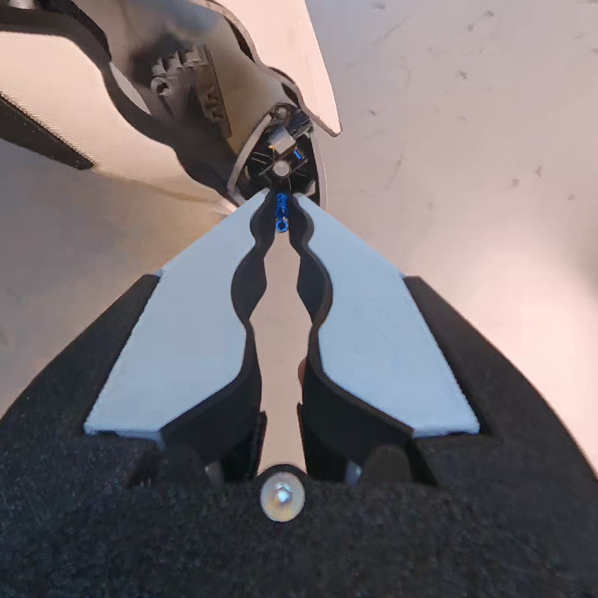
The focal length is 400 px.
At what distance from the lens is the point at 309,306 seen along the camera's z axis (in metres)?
0.115

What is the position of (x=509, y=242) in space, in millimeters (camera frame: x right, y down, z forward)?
(98, -29, 190)

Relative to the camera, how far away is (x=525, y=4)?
0.160m

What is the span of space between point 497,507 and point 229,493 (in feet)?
0.118

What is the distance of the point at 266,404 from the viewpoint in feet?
0.691

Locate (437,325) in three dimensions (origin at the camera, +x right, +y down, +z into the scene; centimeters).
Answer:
(2.8, 0.4, 8.5)

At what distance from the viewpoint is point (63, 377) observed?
0.240 feet

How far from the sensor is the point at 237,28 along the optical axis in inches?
4.12

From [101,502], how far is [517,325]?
0.195 metres

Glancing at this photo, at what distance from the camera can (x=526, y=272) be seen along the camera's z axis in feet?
0.636

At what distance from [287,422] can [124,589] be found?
0.549 feet

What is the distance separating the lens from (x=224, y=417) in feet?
0.238

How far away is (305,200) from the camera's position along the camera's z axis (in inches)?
4.90

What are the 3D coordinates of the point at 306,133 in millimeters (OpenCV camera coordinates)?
(2, -62, 142)

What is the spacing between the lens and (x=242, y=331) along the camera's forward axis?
82 millimetres
